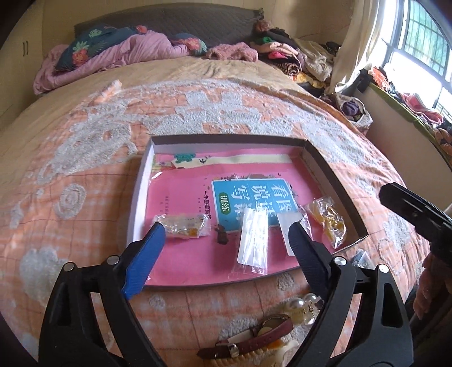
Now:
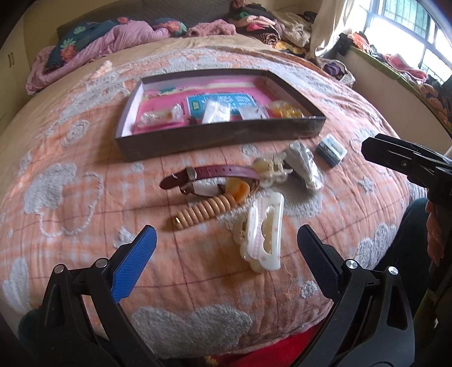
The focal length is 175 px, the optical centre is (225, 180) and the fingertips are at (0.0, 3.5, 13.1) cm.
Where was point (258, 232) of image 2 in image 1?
out of view
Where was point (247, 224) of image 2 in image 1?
out of view
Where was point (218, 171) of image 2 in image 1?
[259, 342]
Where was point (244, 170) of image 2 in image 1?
[282, 331]
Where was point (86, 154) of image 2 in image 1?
[86, 252]
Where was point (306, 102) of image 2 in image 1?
[348, 201]
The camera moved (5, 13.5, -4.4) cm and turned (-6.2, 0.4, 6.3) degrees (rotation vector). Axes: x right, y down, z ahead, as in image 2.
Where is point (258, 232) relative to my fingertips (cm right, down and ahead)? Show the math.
In image 1: out of view, so can't triangulate
Depth ≈ 14.3 cm
Right of the camera ≈ 2.8 cm
Down from the camera ≈ 4.5 cm
From the fingertips = (right, down, depth) - fingertips = (2.8, 4.5, 14.3) - (0.0, 3.5, 13.1) = (2.8, 1.0, 1.2) cm
Between the fingers? maybe
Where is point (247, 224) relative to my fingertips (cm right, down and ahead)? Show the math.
In image 1: out of view, so can't triangulate
Depth ≈ 14.3 cm
Right of the camera = (x - centre x) · depth / focal length = (247 - 225) · 14.3 / 175 = 1.8 cm
Down from the camera = (y - centre y) · depth / focal length = (224 - 180) · 14.3 / 175 = 3.6 cm
From the fingertips = (right, down, depth) - fingertips = (1.8, 3.6, 14.3) - (0.0, 3.5, 13.1) = (1.8, 0.1, 1.2) cm
Between the fingers? maybe
